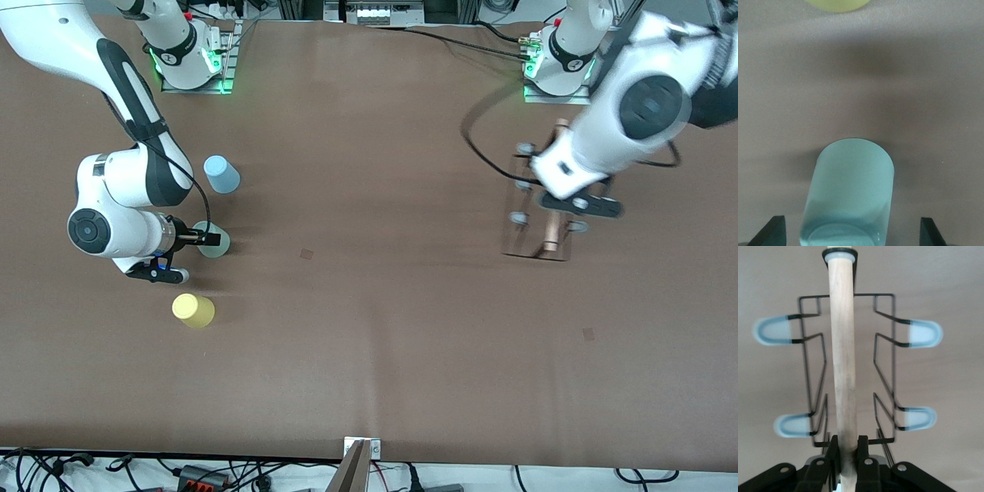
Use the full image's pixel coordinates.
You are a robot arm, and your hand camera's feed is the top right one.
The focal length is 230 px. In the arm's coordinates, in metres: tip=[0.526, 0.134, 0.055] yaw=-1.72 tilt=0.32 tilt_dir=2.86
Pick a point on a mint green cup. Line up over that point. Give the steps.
Mint green cup: pixel (848, 210)
Spot straight below the gripper: (855, 222)
Offset right in the image ≈ -0.002 m
Offset up in the image ≈ 0.026 m
Image right, in the arm's axes = (cos(yaw), sin(yaw)) = (cos(-1.72), sin(-1.72)) = (-0.149, -0.989)
Image up, in the arm's axes = (-sin(yaw), cos(yaw)) = (0.989, -0.149)
Move = offset right × image right + offset up × image up = -0.002 × (-0.149, -0.989) + 0.026 × (0.989, -0.149) = (0.026, -0.002) m
Goal = tip + move = (0.526, 0.134) + (0.026, -0.002) = (0.552, 0.132) m
Distance to move = √(0.026² + (-0.002)²) = 0.026 m
Lined up already (within 0.02 m)? 0.026 ≥ 0.02, so no
